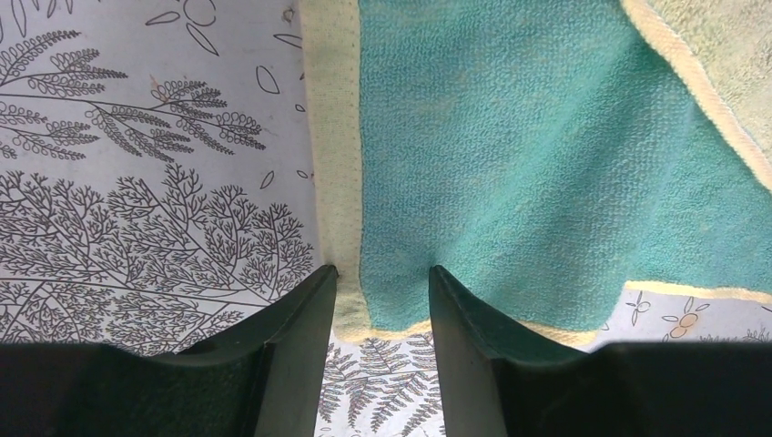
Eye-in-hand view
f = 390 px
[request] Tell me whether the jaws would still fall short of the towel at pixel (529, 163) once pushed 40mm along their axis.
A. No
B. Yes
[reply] A.
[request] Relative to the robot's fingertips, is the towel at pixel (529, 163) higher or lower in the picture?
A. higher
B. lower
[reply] A.
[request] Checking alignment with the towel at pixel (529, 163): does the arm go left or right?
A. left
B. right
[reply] B.
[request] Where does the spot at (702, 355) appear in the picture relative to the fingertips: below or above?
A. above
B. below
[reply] B.
